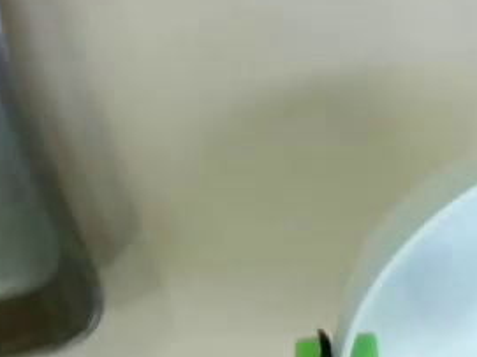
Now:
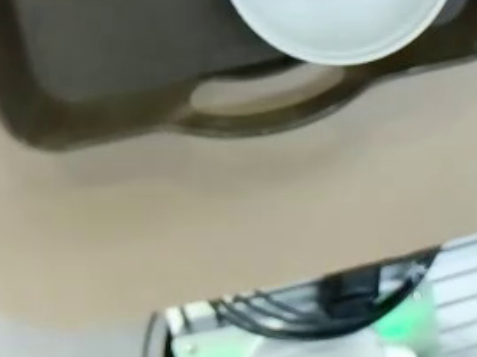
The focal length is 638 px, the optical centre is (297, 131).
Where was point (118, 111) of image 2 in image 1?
out of view
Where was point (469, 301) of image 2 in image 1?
out of view
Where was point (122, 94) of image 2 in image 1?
out of view
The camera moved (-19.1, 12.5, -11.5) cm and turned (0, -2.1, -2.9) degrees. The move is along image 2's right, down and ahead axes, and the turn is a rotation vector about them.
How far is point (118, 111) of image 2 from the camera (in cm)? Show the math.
Match in image 1: out of view, so can't triangulate
Depth by eye ≈ 34.0 cm
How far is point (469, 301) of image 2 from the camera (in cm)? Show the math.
Match in image 1: out of view, so can't triangulate
Depth by eye ≈ 61.0 cm
